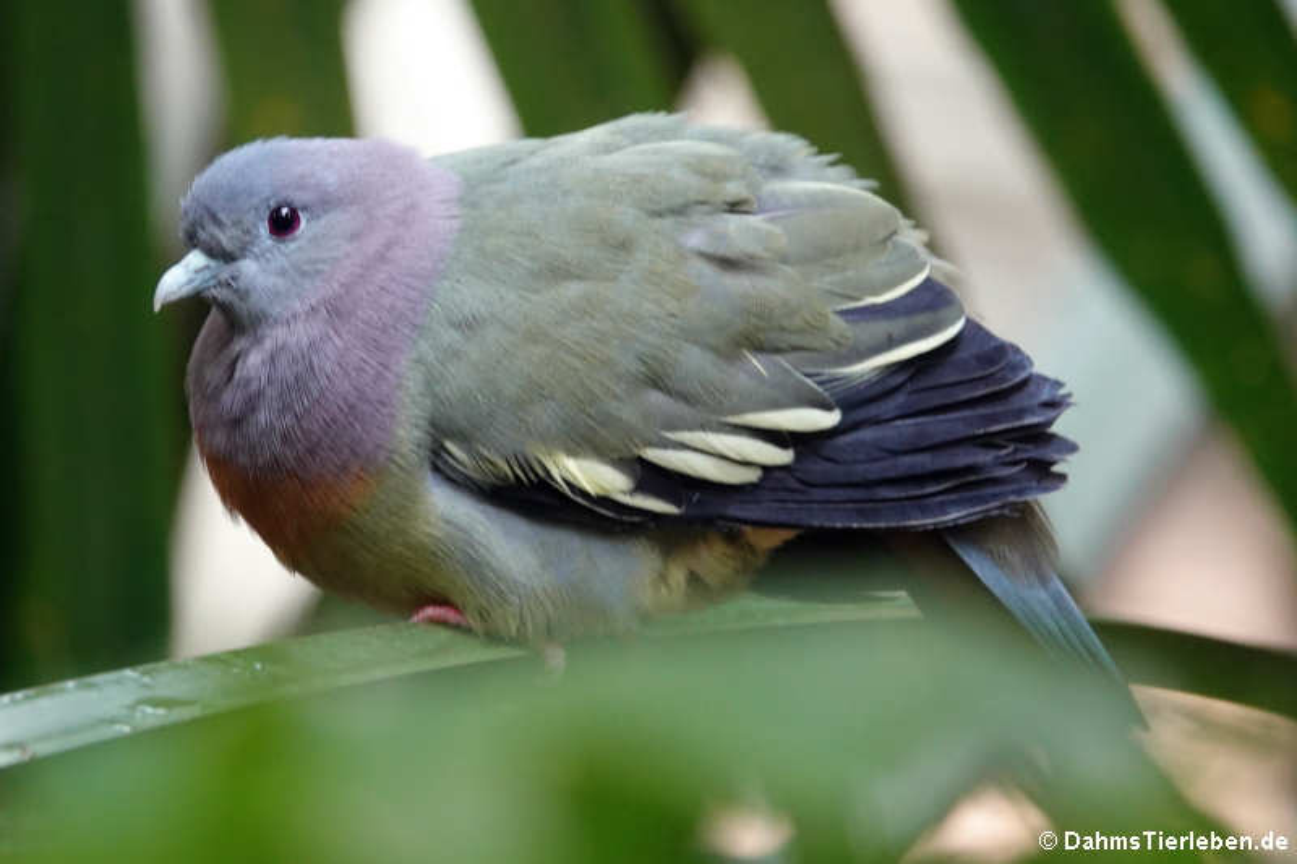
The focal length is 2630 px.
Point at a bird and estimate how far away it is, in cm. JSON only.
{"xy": [602, 373], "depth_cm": 58.5}
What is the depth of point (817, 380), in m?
0.59
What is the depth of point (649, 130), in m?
0.62
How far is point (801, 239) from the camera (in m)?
0.60
